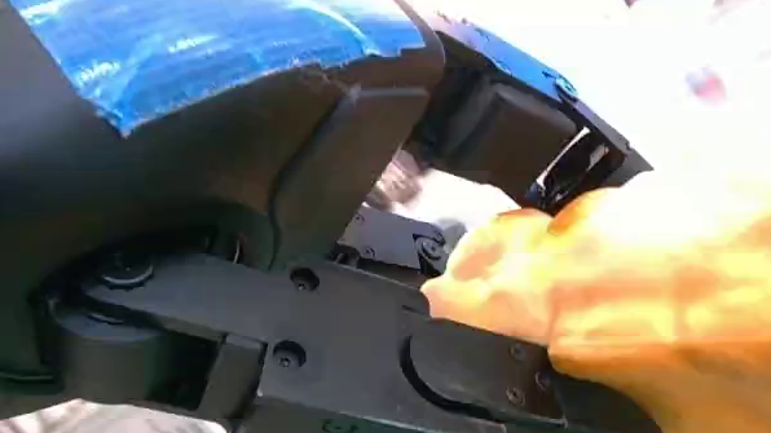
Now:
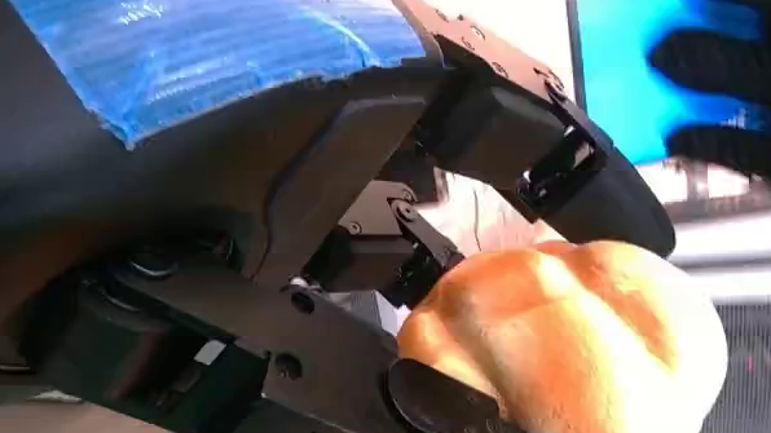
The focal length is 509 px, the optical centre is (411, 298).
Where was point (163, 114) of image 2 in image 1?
moved
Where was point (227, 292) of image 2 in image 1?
on the gripper
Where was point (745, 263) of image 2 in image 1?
out of view
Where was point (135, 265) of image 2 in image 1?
on the gripper
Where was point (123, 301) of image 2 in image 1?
on the gripper
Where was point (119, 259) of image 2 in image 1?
on the gripper
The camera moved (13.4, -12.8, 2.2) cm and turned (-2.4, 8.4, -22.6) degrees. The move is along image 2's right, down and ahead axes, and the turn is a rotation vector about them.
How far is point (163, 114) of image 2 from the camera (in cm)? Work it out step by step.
Match in image 1: it moved, so can't triangulate
Depth by eye ≈ 5.2 cm
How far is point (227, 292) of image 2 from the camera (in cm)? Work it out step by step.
Match in image 1: it moves with the camera, so can't triangulate
Depth by eye ≈ 6.6 cm
